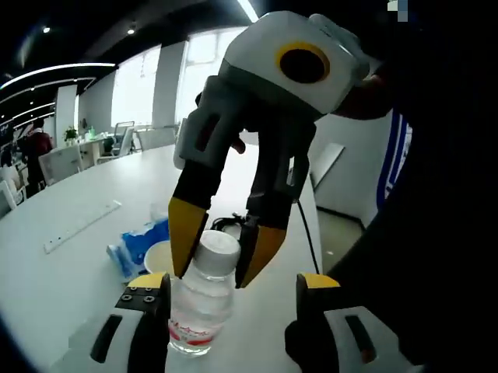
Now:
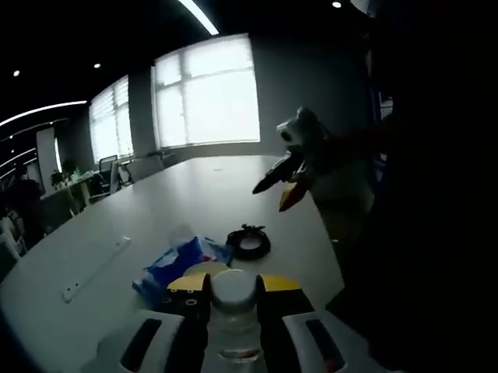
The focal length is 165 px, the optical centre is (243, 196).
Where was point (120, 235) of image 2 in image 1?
[112, 198]
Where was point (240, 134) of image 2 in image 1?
hidden
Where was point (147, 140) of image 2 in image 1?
[167, 112]
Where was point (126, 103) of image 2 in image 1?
[154, 73]
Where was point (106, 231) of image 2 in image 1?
[102, 192]
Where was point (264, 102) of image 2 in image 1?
hidden
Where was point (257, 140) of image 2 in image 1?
hidden
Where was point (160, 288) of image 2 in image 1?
[130, 258]
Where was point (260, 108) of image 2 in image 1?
hidden
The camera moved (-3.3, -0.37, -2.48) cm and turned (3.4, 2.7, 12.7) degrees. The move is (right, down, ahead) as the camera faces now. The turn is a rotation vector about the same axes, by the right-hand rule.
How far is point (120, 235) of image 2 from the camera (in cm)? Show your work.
Same point in image 1: (112, 198)
Lens distortion: too large to triangulate
Depth ~ 47.0 cm
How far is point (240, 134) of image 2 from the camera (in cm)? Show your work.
Same point in image 1: hidden, so can't triangulate
Depth ~ 227.5 cm
